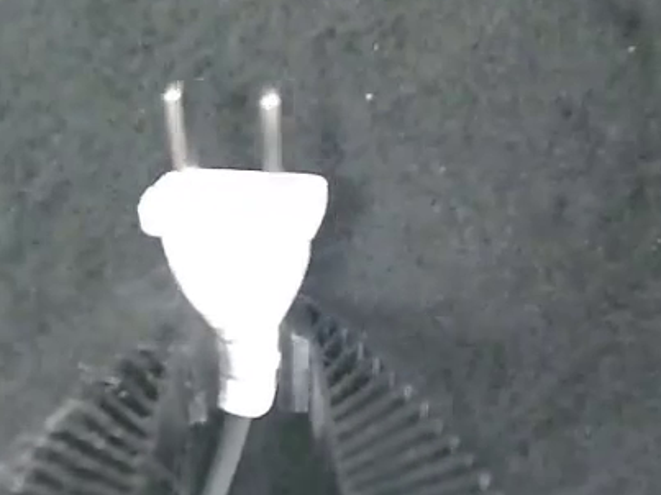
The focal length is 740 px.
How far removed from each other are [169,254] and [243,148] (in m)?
0.02

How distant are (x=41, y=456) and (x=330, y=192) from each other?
0.186ft

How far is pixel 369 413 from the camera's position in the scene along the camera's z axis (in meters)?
0.10

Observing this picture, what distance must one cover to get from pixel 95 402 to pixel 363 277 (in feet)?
0.15

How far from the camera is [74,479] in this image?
0.09 metres

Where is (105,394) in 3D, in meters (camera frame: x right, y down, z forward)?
(-0.031, 0.020, 0.101)

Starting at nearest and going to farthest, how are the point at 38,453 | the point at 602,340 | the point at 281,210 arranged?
the point at 38,453 → the point at 281,210 → the point at 602,340

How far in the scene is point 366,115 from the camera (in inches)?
4.55

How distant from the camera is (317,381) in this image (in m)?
0.11

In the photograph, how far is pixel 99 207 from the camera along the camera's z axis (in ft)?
0.37

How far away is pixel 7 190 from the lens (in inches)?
4.36

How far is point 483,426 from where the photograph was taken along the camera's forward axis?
0.13 m

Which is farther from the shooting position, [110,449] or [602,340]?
[602,340]

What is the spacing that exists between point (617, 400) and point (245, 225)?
0.07 metres

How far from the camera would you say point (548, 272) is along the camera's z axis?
0.416 ft

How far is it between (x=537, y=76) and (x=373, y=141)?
27mm

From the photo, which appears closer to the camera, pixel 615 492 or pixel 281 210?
pixel 281 210

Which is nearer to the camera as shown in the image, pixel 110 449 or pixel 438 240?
pixel 110 449

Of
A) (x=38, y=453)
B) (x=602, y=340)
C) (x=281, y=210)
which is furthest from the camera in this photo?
(x=602, y=340)

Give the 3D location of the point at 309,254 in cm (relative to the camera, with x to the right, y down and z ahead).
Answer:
(-0.3, 0.1, 12.0)

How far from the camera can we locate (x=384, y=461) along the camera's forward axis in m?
0.09

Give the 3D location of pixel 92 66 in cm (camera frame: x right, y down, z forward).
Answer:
(-3.5, -2.7, 10.8)

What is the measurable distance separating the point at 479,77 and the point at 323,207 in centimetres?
3.2
